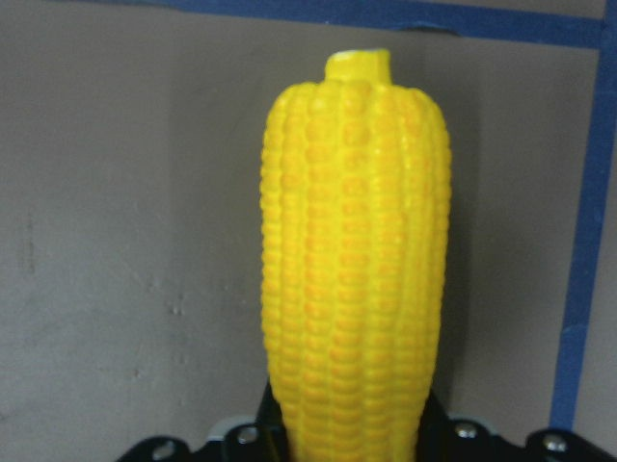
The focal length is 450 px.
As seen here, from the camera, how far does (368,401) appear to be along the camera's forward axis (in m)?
0.113

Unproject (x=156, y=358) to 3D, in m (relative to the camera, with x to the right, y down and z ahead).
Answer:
(-0.054, 0.045, 0.158)

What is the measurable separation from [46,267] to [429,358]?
0.415 ft

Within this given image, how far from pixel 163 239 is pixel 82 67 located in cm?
6.0

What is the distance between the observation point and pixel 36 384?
0.515 feet

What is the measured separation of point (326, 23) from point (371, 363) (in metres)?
0.106

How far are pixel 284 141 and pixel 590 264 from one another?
0.412 ft

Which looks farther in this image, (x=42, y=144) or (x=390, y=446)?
(x=42, y=144)

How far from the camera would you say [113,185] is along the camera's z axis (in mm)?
148

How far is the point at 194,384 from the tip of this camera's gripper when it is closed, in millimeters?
54

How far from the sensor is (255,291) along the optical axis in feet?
0.514

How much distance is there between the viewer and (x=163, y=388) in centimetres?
16.0

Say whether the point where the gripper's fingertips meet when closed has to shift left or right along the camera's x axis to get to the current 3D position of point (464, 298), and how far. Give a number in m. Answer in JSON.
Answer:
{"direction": "right", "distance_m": 0.044}

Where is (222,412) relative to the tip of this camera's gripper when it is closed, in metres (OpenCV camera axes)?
(-0.044, 0.008, 0.003)

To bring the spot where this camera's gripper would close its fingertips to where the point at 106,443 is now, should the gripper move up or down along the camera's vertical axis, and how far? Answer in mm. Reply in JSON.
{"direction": "down", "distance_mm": 19}

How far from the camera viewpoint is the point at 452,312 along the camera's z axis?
16.3 cm

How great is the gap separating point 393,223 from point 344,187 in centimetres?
1.5

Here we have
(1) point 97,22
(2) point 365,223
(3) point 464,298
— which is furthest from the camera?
(3) point 464,298

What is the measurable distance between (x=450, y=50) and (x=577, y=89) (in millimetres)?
47

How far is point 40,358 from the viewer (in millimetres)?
156

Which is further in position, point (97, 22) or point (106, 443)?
point (106, 443)

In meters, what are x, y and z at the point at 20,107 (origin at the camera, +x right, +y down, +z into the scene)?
(-0.092, -0.040, 0.142)

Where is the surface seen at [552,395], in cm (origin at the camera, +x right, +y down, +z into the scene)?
(9.3, 6.2, 17.1)

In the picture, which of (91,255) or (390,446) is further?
(91,255)

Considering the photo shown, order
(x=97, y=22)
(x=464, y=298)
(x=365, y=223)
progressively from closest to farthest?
(x=365, y=223)
(x=97, y=22)
(x=464, y=298)

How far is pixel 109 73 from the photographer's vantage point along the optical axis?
14.2 centimetres

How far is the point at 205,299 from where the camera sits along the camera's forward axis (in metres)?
0.156
